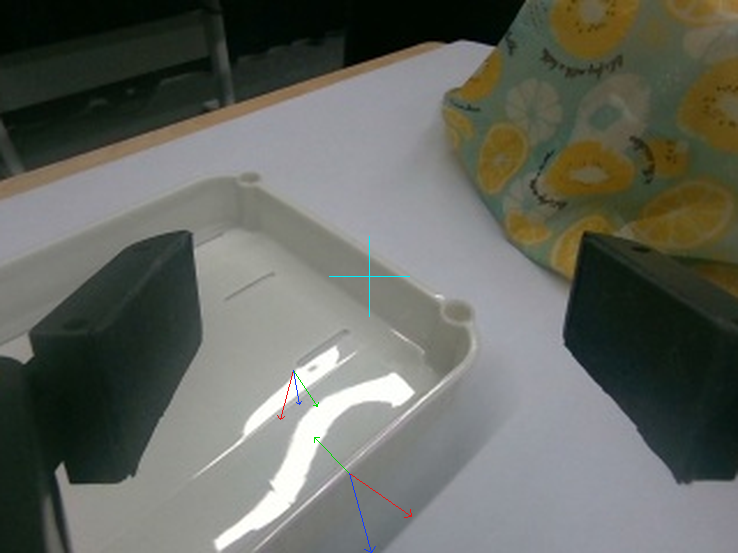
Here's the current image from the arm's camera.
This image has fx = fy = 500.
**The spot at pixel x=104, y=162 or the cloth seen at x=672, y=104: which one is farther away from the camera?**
The spot at pixel x=104, y=162

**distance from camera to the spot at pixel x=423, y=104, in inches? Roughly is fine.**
Around 20 inches

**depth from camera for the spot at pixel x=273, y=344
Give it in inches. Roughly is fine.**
Around 10 inches

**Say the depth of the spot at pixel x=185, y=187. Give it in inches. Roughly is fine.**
Around 12 inches

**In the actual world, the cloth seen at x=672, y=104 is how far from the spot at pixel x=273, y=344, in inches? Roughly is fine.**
Around 10 inches

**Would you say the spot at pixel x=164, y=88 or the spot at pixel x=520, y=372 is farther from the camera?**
The spot at pixel x=164, y=88

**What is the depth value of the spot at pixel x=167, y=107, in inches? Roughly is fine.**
Around 79 inches

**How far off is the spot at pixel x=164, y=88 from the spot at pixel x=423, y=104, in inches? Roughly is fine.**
Around 78 inches

